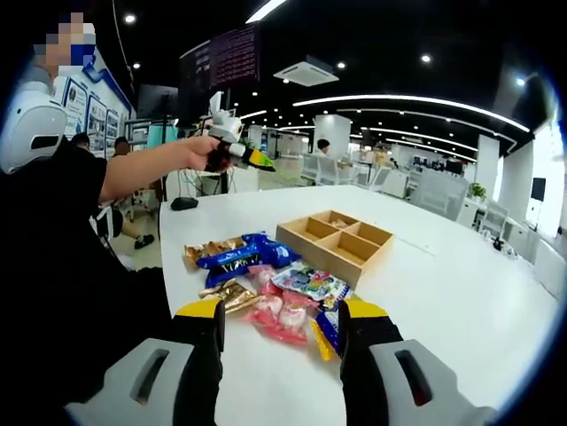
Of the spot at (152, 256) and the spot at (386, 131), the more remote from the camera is the spot at (386, 131).
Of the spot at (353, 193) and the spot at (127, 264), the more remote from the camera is the spot at (353, 193).
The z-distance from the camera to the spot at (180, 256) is 0.32 m.
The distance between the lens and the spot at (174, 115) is 1.35 m.
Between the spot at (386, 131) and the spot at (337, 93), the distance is 2.23 m.
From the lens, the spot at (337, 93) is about 3.84 m away.
